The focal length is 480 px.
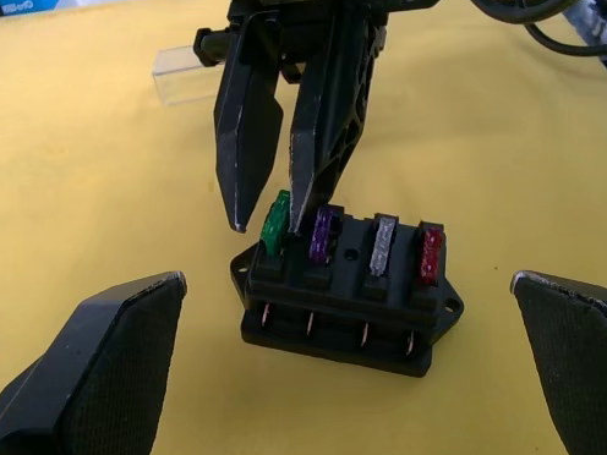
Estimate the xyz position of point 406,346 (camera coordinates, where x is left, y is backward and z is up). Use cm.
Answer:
(-3.3, -15.5, -3.8)

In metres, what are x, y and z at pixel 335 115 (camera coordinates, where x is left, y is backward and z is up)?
(-0.010, -0.153, 0.035)

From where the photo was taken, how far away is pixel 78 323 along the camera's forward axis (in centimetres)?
7.2

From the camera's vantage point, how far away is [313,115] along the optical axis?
15.1 cm

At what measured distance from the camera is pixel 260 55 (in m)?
0.178

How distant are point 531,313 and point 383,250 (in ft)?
0.203

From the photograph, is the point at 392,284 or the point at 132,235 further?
the point at 132,235

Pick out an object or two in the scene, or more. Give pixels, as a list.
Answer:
- clear cover [182,76]

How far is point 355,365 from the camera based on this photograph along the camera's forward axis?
16.4 centimetres

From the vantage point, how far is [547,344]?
90 mm

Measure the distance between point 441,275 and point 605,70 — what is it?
0.204 meters

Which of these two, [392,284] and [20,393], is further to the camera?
[392,284]

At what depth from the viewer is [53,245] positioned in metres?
0.237

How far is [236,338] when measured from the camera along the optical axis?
18.0 centimetres

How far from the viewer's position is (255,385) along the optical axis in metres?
0.164

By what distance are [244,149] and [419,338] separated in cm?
8.3

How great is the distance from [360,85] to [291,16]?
0.034 meters
